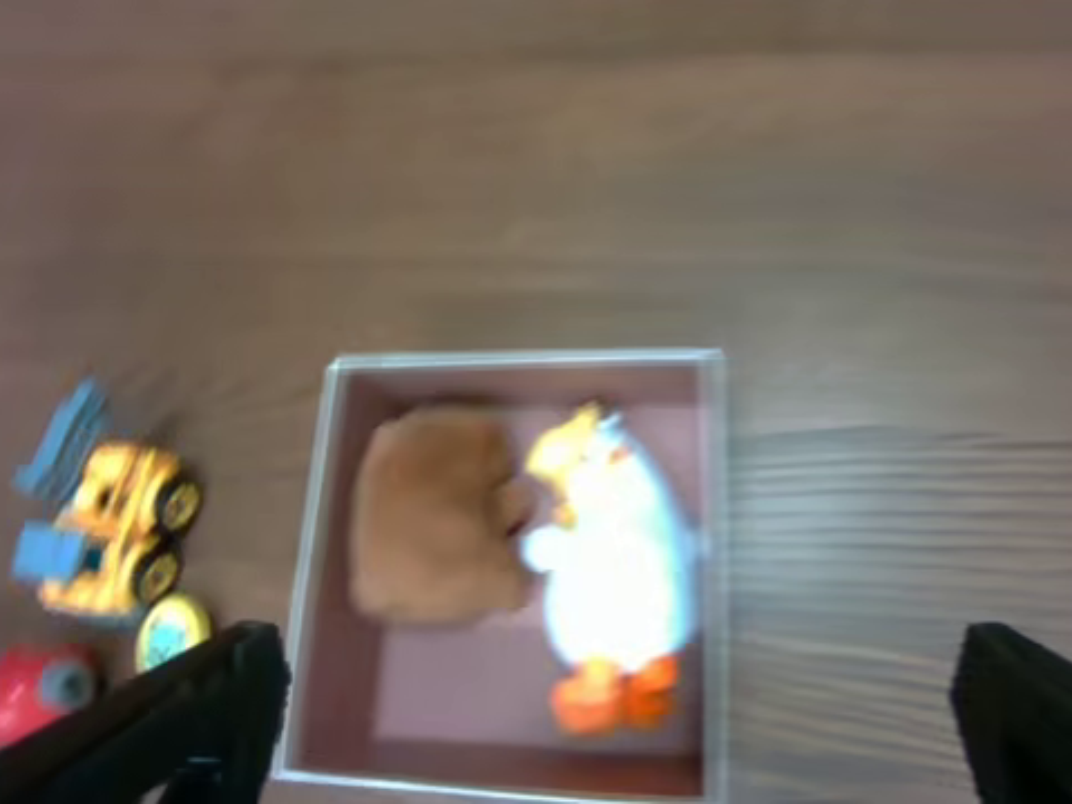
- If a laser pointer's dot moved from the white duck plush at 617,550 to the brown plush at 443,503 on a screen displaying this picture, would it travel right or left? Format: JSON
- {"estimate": "left"}
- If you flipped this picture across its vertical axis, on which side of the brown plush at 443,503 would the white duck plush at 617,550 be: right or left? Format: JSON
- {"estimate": "left"}
